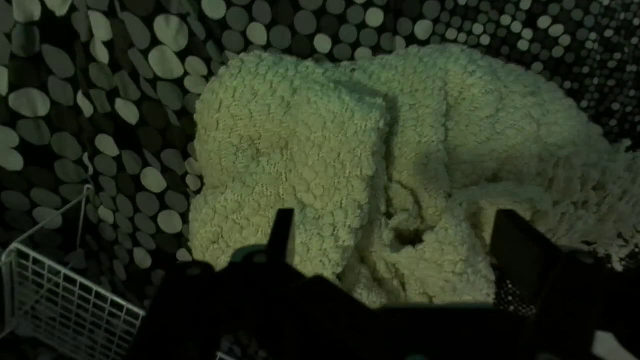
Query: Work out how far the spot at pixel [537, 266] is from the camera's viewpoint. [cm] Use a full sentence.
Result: In this image, the depth of the spot at pixel [537, 266] is roughly 12.7 cm.
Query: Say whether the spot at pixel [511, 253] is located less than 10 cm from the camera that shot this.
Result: No.
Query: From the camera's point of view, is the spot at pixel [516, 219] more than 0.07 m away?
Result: Yes.
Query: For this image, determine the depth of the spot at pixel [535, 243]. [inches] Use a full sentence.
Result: The camera is separated from the spot at pixel [535, 243] by 5.0 in.
